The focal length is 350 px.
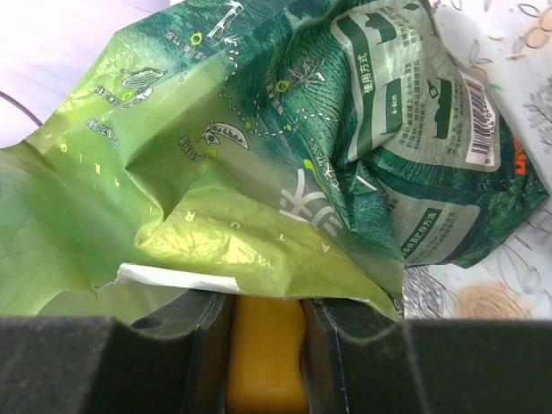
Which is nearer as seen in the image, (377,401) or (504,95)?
(377,401)

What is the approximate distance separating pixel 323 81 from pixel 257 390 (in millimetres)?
100

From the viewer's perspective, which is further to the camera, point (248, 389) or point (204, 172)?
point (204, 172)

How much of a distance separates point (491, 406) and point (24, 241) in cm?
12.1

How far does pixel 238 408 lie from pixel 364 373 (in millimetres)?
40

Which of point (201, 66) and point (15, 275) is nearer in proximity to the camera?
point (15, 275)

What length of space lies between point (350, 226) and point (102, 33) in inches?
25.94

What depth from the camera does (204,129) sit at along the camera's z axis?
12.0 cm

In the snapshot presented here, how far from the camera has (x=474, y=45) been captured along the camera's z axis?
0.177 m

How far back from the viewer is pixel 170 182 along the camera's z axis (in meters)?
0.113

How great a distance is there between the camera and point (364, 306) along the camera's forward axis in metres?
0.086

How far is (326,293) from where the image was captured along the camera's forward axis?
0.091 meters

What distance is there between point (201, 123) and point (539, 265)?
167 millimetres

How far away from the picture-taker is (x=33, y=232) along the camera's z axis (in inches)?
4.22

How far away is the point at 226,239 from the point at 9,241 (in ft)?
0.218

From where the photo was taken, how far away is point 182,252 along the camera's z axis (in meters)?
0.096

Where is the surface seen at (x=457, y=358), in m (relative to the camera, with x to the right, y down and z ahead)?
(0.017, 0.014, 0.032)

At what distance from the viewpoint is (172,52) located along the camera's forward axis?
0.421 ft

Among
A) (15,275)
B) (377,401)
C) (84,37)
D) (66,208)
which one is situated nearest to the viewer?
(377,401)

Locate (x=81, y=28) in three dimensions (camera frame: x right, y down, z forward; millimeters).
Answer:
(-324, -297, 579)

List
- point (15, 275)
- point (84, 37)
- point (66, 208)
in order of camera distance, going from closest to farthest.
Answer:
point (15, 275) → point (66, 208) → point (84, 37)

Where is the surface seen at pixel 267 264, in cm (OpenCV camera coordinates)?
(-0.2, 1.5, 8.9)

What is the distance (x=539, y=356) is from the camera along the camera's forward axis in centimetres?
3.2
